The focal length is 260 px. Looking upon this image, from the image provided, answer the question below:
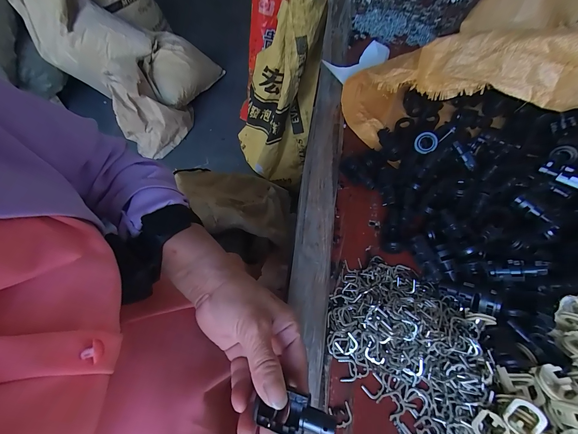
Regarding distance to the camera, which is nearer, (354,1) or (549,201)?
(549,201)

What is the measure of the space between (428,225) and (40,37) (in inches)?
66.80

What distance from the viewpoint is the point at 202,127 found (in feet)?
4.649

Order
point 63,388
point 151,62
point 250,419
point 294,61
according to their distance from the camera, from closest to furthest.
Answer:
point 63,388 → point 250,419 → point 294,61 → point 151,62

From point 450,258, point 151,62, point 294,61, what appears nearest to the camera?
point 450,258

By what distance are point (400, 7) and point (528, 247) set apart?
0.634 metres

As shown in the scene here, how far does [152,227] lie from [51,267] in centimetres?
8.2

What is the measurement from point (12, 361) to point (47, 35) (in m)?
1.596

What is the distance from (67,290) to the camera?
157mm

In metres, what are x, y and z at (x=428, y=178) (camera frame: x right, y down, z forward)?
(0.187, -0.051, 0.352)

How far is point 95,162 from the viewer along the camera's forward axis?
0.242 meters

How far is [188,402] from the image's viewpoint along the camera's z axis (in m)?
0.240

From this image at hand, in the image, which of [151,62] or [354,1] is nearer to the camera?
[354,1]

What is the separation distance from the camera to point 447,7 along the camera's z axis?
2.203 ft

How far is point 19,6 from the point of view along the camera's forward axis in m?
1.089

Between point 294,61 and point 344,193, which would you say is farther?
point 294,61

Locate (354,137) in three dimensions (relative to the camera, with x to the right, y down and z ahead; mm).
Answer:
(101, -122, 407)

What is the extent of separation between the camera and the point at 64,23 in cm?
107.6

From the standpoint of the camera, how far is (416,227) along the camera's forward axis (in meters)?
0.314

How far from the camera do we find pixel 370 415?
236 mm

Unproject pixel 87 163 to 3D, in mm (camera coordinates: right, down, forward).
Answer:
(-180, -47, 236)

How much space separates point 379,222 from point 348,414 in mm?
204

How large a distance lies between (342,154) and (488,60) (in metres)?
0.194
